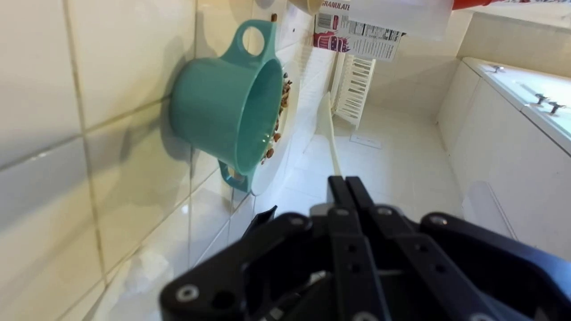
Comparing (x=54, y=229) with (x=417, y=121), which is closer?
(x=54, y=229)

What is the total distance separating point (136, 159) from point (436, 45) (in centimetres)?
152.5

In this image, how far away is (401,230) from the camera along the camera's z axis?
11.3 cm

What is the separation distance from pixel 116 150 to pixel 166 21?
89 mm

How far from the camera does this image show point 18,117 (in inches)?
5.47

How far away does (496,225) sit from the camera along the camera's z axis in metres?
0.69

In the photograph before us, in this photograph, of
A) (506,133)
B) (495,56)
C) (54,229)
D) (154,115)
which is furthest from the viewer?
(495,56)

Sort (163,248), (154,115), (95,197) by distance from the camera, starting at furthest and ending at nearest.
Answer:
(163,248) > (154,115) > (95,197)

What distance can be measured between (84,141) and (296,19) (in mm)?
415

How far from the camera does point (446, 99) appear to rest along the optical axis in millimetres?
1504

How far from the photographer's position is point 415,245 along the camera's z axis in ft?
0.33

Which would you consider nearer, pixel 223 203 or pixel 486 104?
pixel 223 203

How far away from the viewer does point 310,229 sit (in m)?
0.12

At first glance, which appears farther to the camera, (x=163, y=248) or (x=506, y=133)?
(x=506, y=133)

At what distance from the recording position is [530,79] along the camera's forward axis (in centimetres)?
111.5

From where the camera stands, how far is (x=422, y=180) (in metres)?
1.02

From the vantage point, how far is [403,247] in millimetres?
99

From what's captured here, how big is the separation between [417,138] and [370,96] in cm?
39.0

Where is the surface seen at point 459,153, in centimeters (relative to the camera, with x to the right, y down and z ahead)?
(58.3, -2.6, 110.6)

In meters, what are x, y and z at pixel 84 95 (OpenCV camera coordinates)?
(-0.104, -0.034, 0.168)

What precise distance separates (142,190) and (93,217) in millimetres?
45

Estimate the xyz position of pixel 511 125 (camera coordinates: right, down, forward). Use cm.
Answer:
(54.4, -8.7, 79.3)

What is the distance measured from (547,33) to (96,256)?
1702 mm
